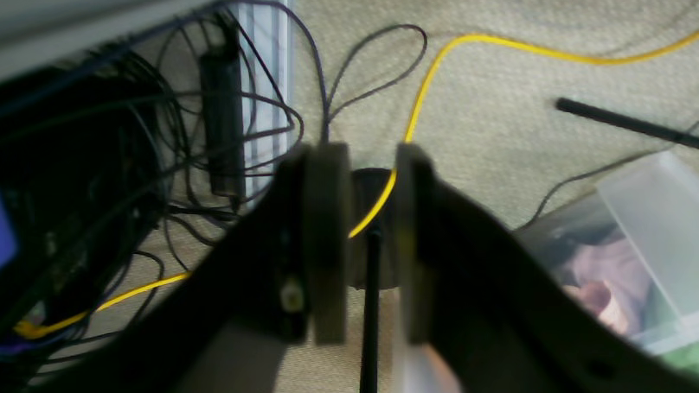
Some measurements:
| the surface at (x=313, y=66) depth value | 660 mm |
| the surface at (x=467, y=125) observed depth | 681 mm |
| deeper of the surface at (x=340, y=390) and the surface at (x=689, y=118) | the surface at (x=340, y=390) |
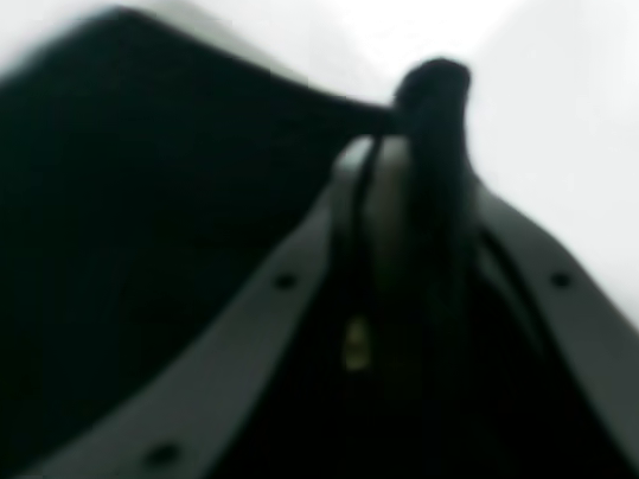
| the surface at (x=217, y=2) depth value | 167 mm |
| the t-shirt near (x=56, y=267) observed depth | 173 mm |
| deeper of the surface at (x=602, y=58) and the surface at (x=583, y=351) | the surface at (x=602, y=58) |
